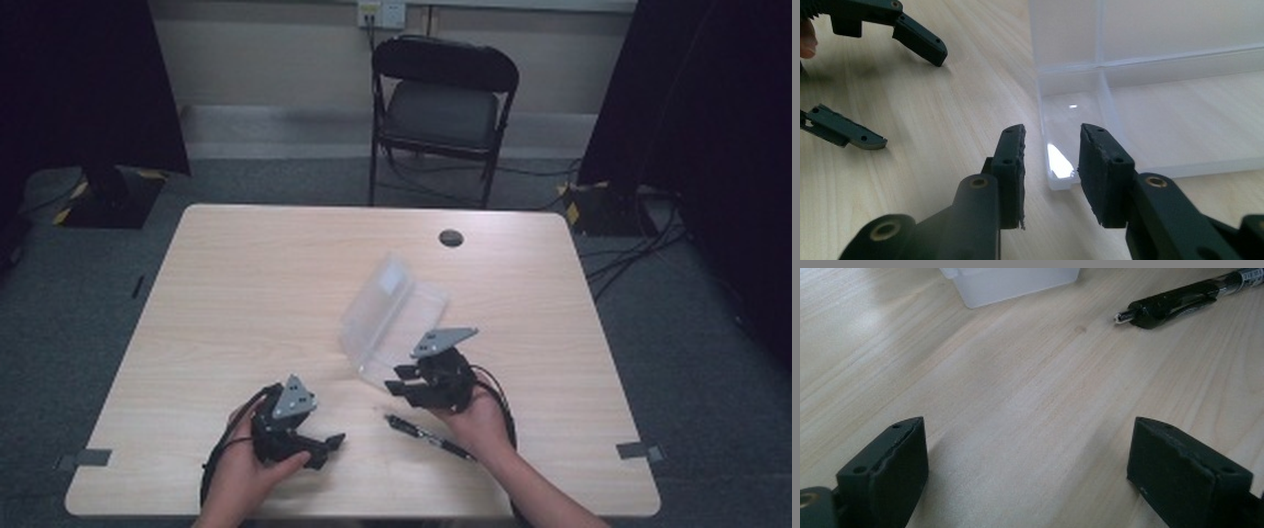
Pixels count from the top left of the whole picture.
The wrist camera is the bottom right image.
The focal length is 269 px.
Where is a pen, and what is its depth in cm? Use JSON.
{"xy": [1183, 299], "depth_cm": 13.9}
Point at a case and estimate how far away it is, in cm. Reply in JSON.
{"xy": [1012, 283], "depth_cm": 15.9}
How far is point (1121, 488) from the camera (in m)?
0.101
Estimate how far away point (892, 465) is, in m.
0.069
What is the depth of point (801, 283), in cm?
15.8
